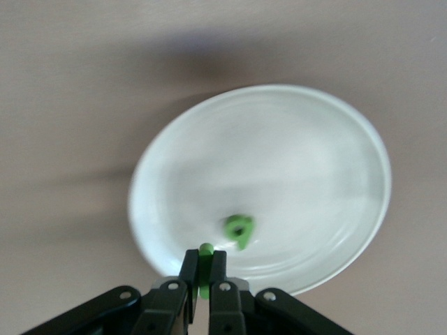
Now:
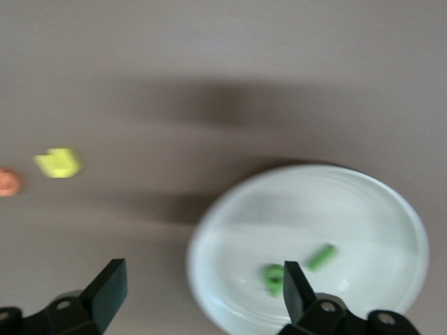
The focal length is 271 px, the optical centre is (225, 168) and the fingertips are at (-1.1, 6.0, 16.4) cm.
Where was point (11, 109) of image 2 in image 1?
out of view
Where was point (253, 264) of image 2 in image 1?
[209, 222]
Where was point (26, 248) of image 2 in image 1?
out of view
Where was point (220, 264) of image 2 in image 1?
[173, 231]
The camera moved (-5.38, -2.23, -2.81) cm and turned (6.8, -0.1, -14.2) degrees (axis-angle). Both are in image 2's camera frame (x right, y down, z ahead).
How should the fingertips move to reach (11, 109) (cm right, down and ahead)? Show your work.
Same point in image 1: out of view, so can't triangulate
Depth by eye ≈ 22.3 cm
Right of the camera ≈ -17.8 cm
Down from the camera ≈ -5.0 cm
Offset = (right, down, depth) - fingertips = (-17.8, -5.0, 22.3) - (-1.1, 6.0, 16.4) = (-16.7, -11.0, 5.9) cm
Between the fingers? no
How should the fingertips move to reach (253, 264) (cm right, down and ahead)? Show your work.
Same point in image 1: (209, 222)
Lens distortion: small
With the camera's turn undone = (209, 222) rotated by (-6.8, 0.1, 14.2) degrees = (192, 250)
Shift in x = 192 - 253 = -61 px
Pixels from centre = 192 - 225 = -33 px
Depth = (focal length × move right - pixels from centre × move ahead) / shift = (271 × (-5.38) - (-33) × (-2.81)) / (-61) = (-1457.98 - 92.73) / (-61) = -1550.71 / (-61) = 25.4 cm
Right of the camera = (x - centre x) × depth / focal length = (253 - 225) × 25.4 / 271 = 2.6 cm
Down from the camera = (y - centre y) × depth / focal length = (264 - 168) × 25.4 / 271 = 9.0 cm
Offset = (right, down, depth) - fingertips = (2.6, 9.0, 25.4) - (-1.1, 6.0, 16.4) = (3.7, 3.0, 9.0) cm
Between the fingers? no
